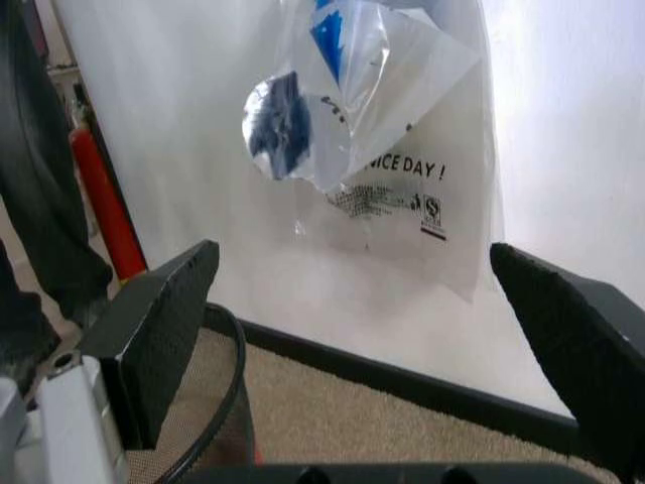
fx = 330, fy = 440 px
(1) closer one? point x=226, y=268 / point x=374, y=305
Solution: Point x=374, y=305.
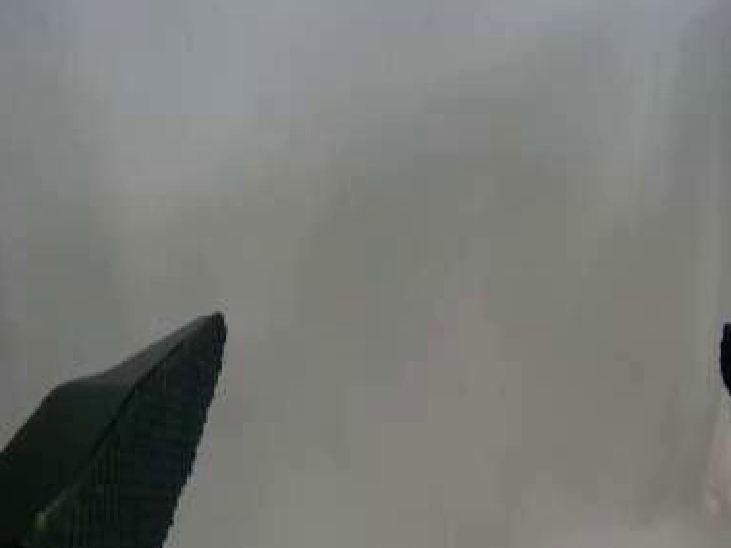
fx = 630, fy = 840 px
(2) closer one? point x=718, y=20 / point x=411, y=485
Solution: Point x=718, y=20.
